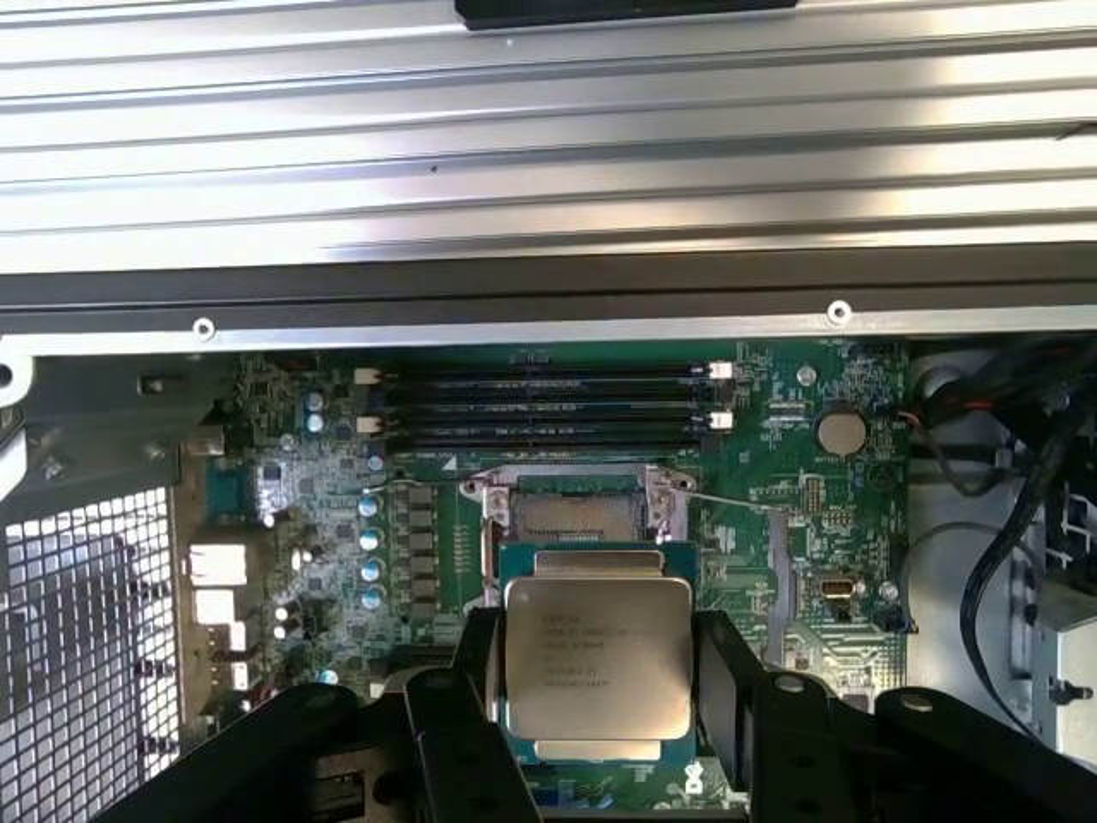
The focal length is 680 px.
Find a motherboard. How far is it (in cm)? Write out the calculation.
Position in the image: (395, 470)
Endpoints: (207, 513), (905, 525)
Apparent size = √((905 - 207)² + (525 - 513)²) = 698 px
Physical size ≈ 30.9 cm
Distance = focal length · physical size / apparent size = 680 · 30.9 / 698 = 30.1 cm
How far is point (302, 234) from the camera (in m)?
0.327
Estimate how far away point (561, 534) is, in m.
0.295
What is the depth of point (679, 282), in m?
0.142
